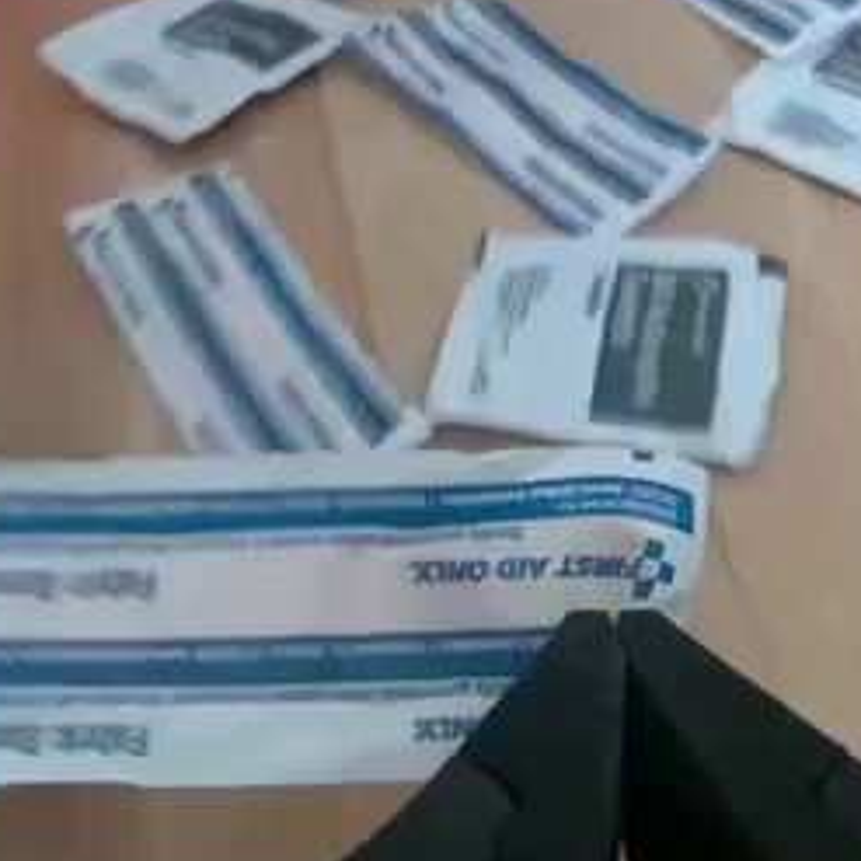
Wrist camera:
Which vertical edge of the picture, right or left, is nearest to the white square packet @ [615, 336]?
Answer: Right
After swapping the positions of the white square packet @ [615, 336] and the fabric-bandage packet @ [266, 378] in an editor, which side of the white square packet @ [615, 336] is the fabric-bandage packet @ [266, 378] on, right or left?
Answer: Right
